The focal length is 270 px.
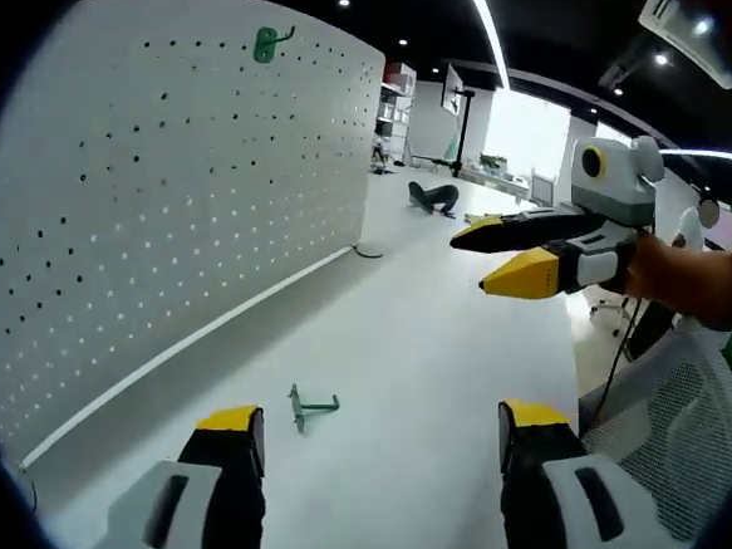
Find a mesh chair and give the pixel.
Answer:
(673,416)

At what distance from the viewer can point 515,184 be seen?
2.791 metres

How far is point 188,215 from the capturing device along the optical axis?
0.680 feet

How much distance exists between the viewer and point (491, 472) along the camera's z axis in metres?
0.160

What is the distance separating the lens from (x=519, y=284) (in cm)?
13.4

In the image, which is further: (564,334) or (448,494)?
(564,334)

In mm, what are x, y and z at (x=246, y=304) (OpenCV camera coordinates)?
(-156, 38, 321)

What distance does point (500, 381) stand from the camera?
25.3 centimetres

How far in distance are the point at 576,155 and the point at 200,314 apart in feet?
1.314

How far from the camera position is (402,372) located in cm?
26.0

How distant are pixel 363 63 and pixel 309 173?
0.663 ft

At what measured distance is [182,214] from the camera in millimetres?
201

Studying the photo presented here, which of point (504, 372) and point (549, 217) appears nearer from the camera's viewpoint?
point (549, 217)

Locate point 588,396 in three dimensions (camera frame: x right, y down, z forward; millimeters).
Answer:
(271, 147, 212)

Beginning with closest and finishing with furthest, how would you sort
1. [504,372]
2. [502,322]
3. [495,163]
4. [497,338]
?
1. [504,372]
2. [497,338]
3. [502,322]
4. [495,163]

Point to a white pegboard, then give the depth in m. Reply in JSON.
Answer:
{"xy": [157, 204], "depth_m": 0.173}

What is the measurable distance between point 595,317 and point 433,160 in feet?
6.908

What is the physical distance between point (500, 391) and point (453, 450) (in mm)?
95

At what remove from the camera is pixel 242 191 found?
254 millimetres
